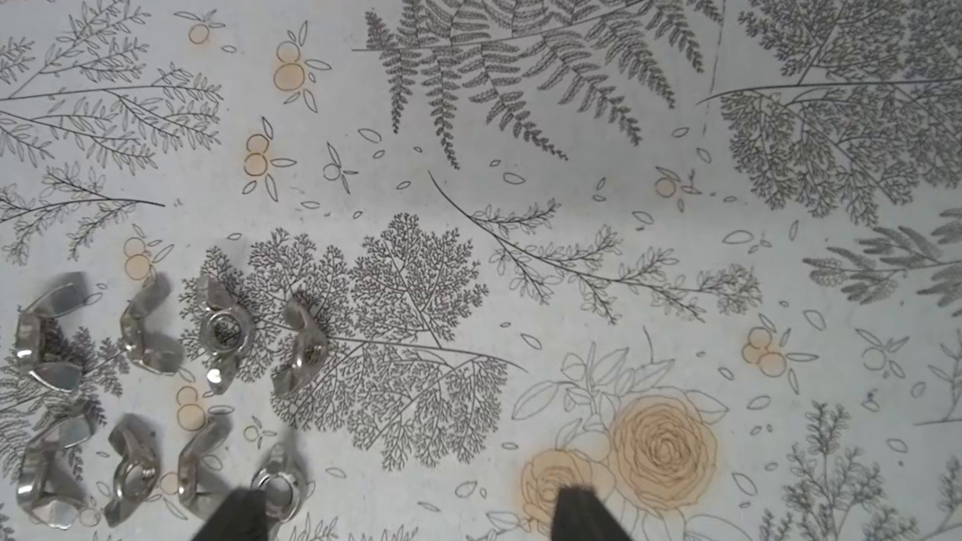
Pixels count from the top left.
range to the silvery metal wing nut @ (51, 497) from gripper tips (cm): 18
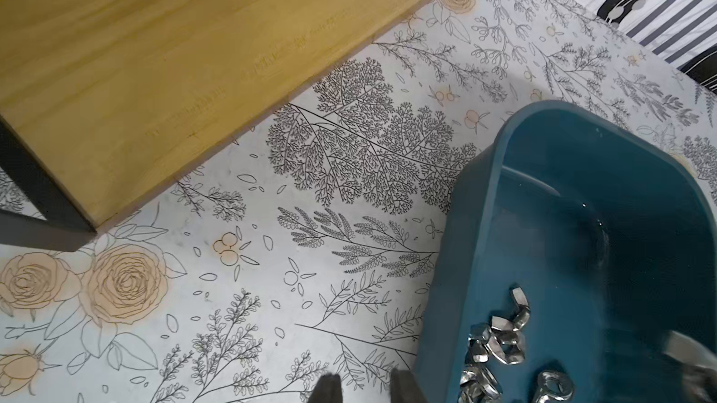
range to the dark teal storage box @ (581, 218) from gripper tips (cm): 23
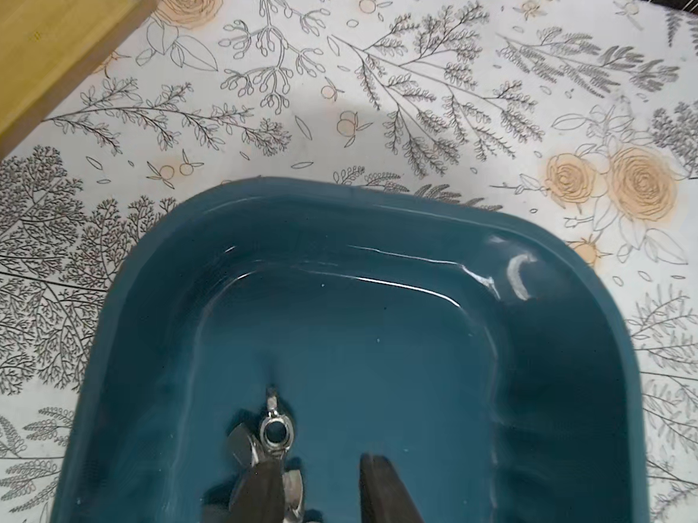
range to the floral cloth @ (334, 54) from gripper tips (cm): 18
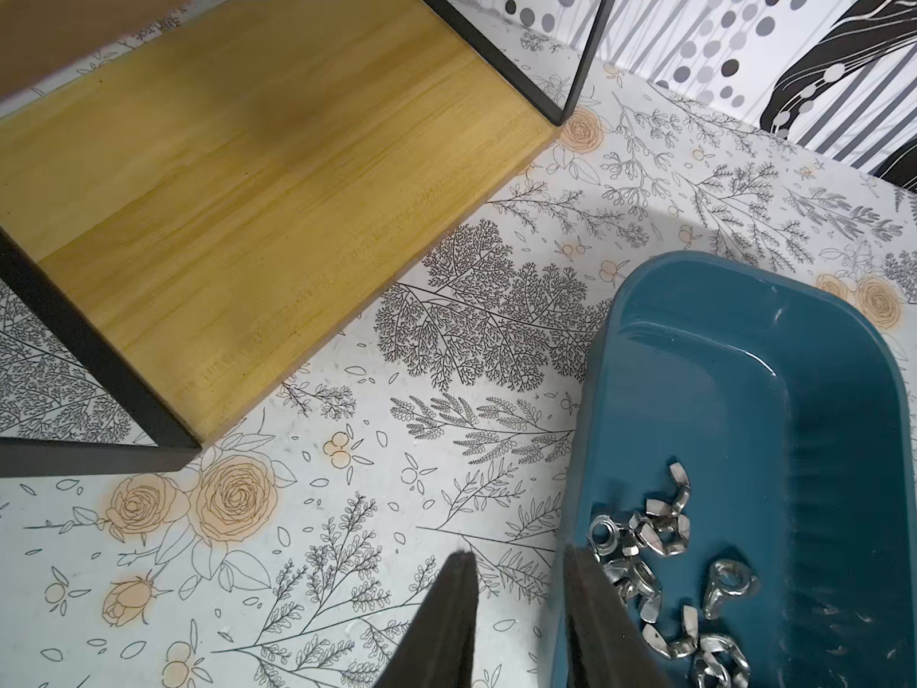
range to the floral cloth @ (249, 569) from gripper tips (cm): 16
